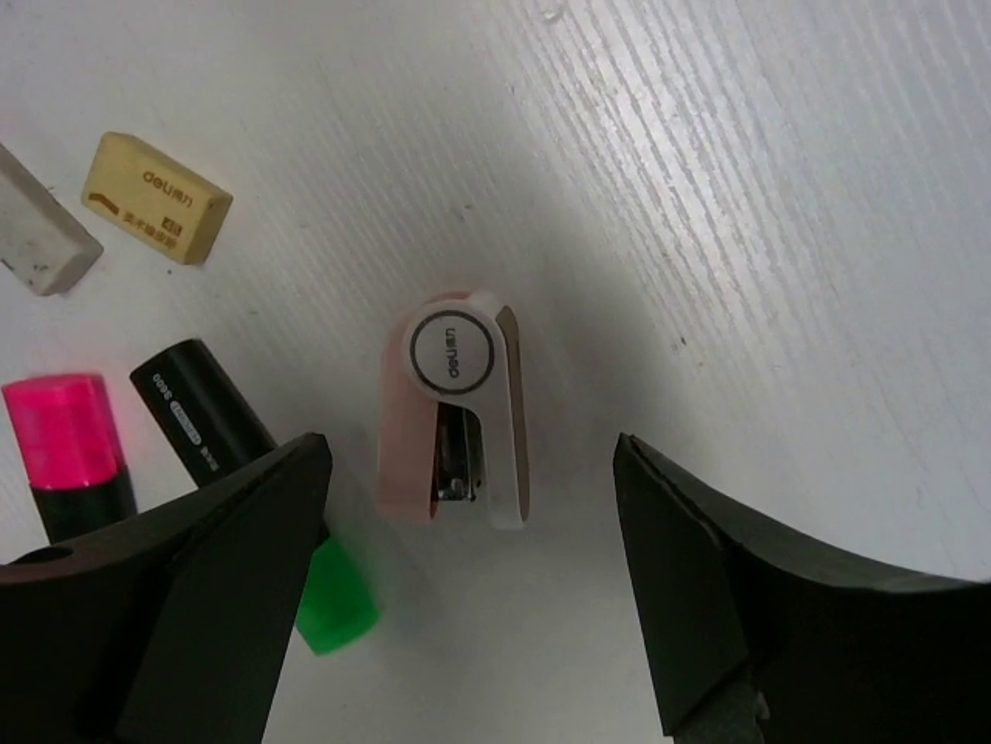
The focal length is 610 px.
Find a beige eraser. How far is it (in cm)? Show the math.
Location: (146, 192)
Opposite edges: (131, 234), (176, 161)
Apparent size = √((176 - 131)² + (234 - 161)²) = 86 px
True size ≈ 2.3 cm
Depth = focal length × true size / apparent size = 610 × 2.3 / 86 = 16.3 cm
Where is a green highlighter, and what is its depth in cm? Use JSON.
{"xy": [208, 422], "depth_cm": 17.6}
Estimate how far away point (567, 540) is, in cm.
18.7
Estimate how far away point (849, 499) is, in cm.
17.4
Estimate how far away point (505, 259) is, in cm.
16.6
